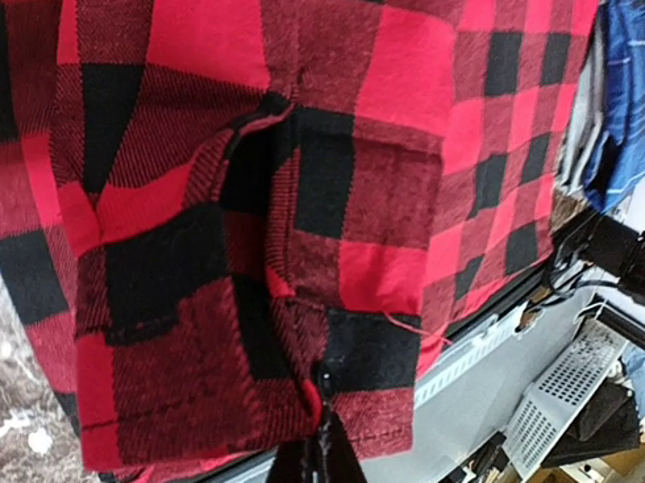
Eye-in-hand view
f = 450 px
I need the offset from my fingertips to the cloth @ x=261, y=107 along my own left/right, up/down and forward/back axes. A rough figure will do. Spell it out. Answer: Left by two centimetres, up by six centimetres and forward by six centimetres
